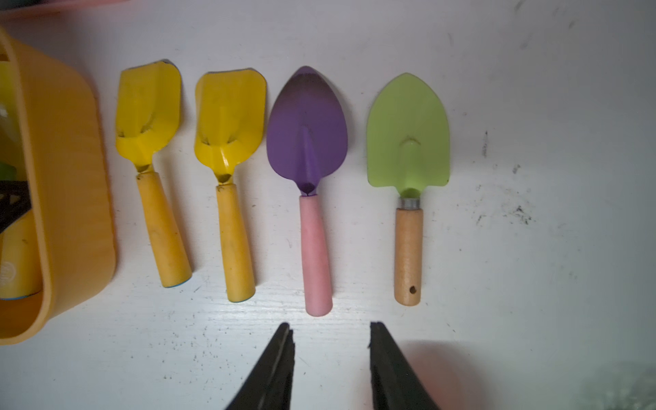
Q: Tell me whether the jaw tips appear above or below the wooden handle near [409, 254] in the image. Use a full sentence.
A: In the image, the jaw tips are below the wooden handle near [409, 254].
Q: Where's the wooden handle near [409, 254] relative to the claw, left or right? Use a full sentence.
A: To grasp the wooden handle near [409, 254], the jaws have to slide right.
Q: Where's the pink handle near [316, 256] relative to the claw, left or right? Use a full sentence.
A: To grasp the pink handle near [316, 256], the jaws have to slide left.
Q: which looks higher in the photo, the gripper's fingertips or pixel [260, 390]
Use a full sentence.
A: The gripper's fingertips are higher in the photo.
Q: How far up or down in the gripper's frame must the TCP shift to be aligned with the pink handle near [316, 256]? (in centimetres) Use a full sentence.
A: The up/down move of the end effector in its own frame that lines it up with the pink handle near [316, 256] is 4.1 centimetres down.
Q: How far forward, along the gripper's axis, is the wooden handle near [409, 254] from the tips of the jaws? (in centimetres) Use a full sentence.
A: The gripper's remaining advance to be level with the wooden handle near [409, 254] is 9.5 centimetres.
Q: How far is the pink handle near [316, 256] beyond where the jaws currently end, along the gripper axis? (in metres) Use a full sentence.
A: Along the gripper's pointing direction, the pink handle near [316, 256] lies ahead of the fingertips by 0.097 metres.
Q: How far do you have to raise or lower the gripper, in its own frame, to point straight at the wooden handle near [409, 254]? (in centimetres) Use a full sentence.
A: The up/down offset of the wooden handle near [409, 254] from the tool axis, in the gripper's own frame, is 3.6 centimetres down.
